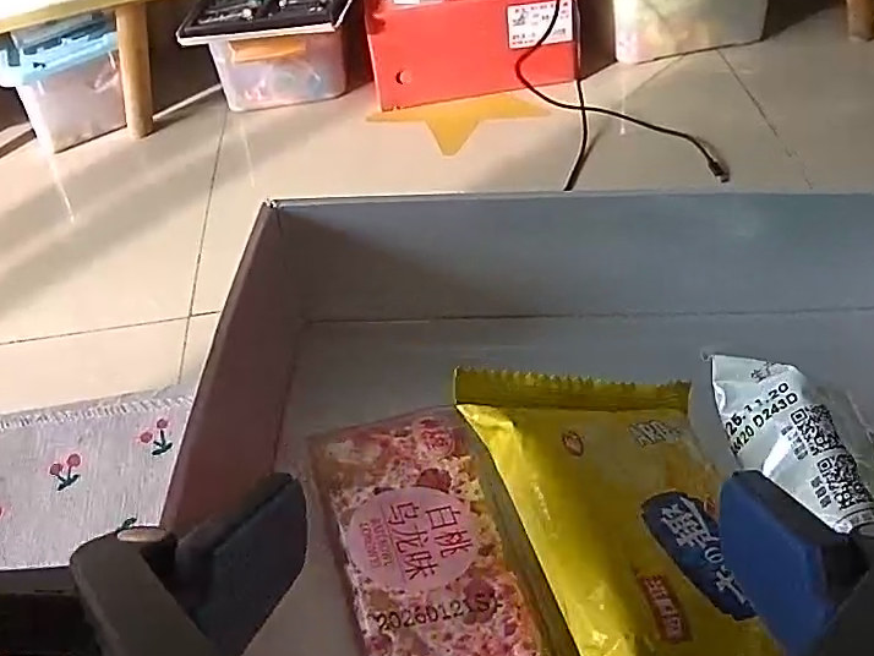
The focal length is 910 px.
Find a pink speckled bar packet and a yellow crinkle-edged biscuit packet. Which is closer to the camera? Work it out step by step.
Pink speckled bar packet: pixel (454, 645), depth ≈ 16.2 cm
Yellow crinkle-edged biscuit packet: pixel (611, 485), depth ≈ 18.4 cm
Compare the depths: 16.2 < 18.4
Answer: pink speckled bar packet
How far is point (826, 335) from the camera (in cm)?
26.5
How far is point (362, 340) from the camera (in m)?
0.26
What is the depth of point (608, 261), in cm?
26.0
